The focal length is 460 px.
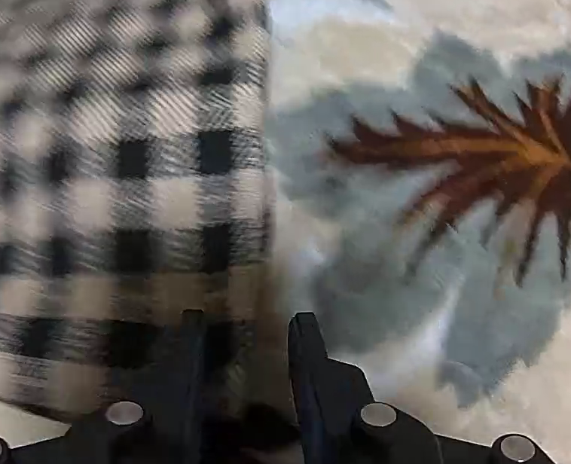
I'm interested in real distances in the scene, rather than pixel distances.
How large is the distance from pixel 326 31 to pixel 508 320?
0.472 ft

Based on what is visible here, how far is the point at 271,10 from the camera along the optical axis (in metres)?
0.21

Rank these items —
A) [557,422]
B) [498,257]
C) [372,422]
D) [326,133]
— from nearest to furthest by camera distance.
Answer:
[372,422]
[557,422]
[498,257]
[326,133]

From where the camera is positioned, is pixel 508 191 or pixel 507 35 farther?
pixel 507 35

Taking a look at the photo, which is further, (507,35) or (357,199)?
(507,35)

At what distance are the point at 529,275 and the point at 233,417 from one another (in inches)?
3.94

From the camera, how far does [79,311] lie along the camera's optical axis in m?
0.12

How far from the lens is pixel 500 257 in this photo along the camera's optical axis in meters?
0.14

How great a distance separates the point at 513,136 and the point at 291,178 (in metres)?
0.09

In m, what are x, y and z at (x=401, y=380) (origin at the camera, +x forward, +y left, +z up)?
(0.127, -0.034, -0.043)

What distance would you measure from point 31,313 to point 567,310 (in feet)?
0.54

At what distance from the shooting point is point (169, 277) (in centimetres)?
12.7

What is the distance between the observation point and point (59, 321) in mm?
123

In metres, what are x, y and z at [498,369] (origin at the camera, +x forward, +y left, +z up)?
(0.123, -0.063, -0.041)

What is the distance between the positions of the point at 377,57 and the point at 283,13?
0.05 metres

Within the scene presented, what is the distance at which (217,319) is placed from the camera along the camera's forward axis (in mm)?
128

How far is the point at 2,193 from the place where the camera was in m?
0.14

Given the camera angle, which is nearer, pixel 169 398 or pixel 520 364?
pixel 169 398

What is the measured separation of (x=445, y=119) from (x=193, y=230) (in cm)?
10.3

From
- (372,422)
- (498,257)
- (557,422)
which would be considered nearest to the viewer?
(372,422)

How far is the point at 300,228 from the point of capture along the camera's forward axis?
155 mm

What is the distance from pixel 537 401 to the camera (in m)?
0.12

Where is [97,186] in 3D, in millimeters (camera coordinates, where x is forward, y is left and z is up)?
(134, 57, 14)
